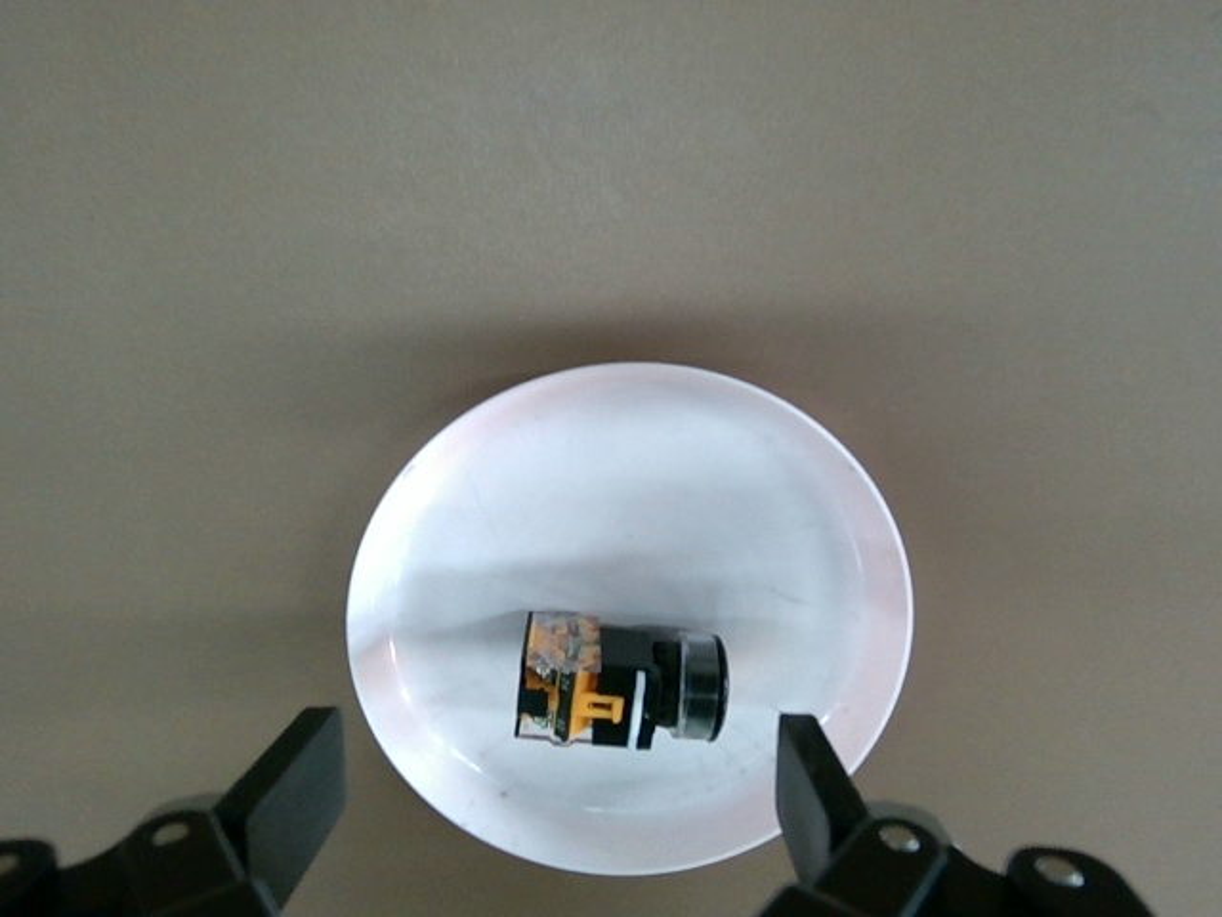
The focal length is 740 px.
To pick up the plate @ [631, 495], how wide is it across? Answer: 18 cm.
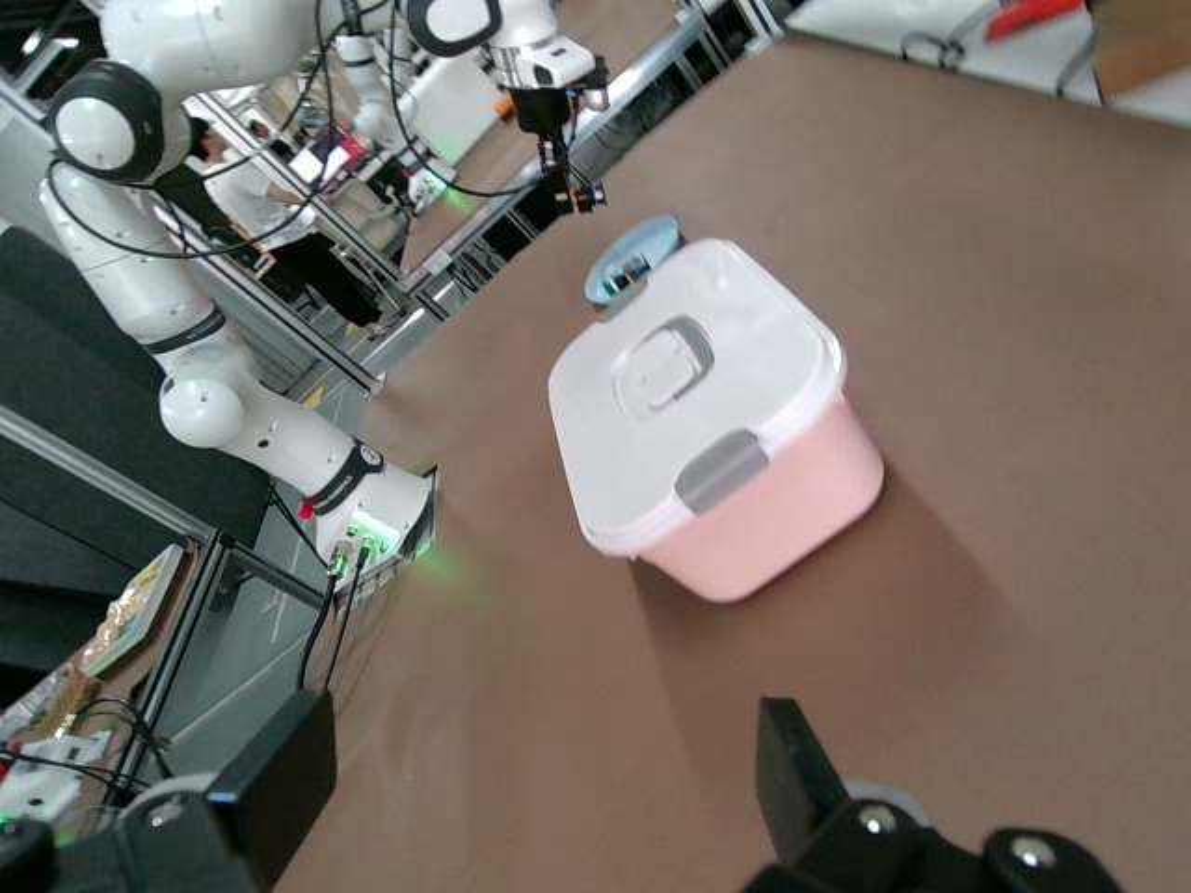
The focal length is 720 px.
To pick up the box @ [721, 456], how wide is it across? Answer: 23 cm.
